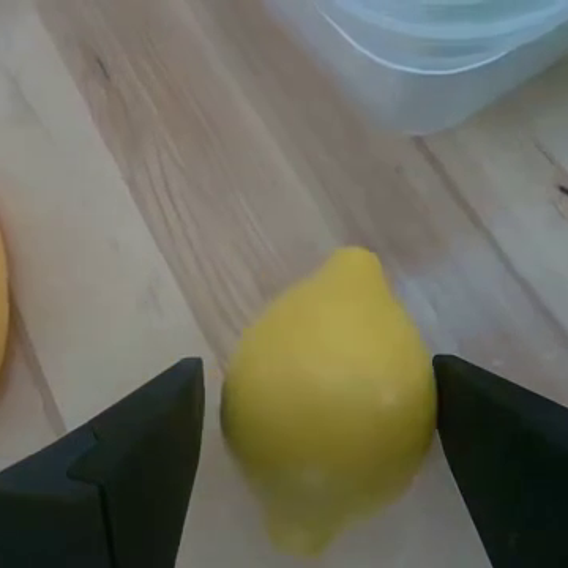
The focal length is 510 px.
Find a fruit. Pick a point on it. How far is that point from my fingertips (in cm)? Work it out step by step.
Where the fingertips would meet: at (320, 375), depth ≈ 10.9 cm
Fruit: at (328, 388), depth ≈ 9.2 cm
Forward = object depth - fingertip depth = 9.2 - 10.9 = -1.7 cm
Right of the fingertips ≈ 0.0 cm
Down from the fingertips ≈ 0.0 cm
Straight-line distance = sqrt(forward^2 + right^2 + down^2) = sqrt((-1.7)^2 + 0.0^2 + 0.0^2) = 1.7 cm
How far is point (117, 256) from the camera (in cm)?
14.6
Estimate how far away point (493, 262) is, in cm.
13.2
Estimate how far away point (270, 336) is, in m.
0.101
